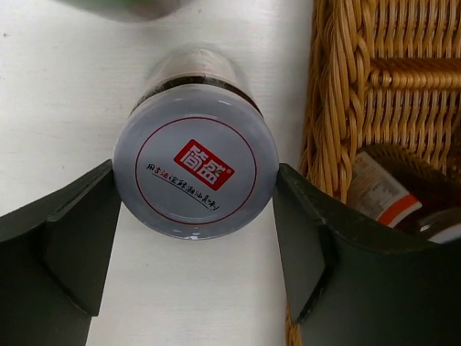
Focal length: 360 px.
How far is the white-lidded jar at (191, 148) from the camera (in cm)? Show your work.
Real size ≈ 5.8 cm
Endpoints: (116, 184), (261, 115)
Apparent size = sqrt((261 - 116)^2 + (184 - 115)^2) = 161 px
Distance = focal length * real size / apparent size = 360 * 5.8 / 161 = 13.0 cm
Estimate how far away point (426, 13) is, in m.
0.202
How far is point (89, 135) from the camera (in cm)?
22.5
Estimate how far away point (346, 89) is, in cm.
15.8
